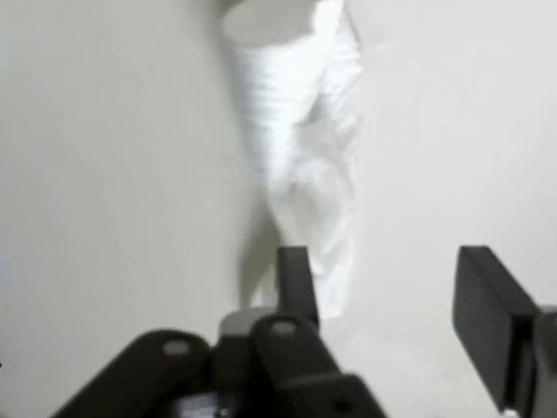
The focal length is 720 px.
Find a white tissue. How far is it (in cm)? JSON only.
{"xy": [292, 38], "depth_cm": 21.9}
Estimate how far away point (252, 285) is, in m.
0.27
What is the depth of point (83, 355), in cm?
28.3
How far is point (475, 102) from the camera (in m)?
0.25
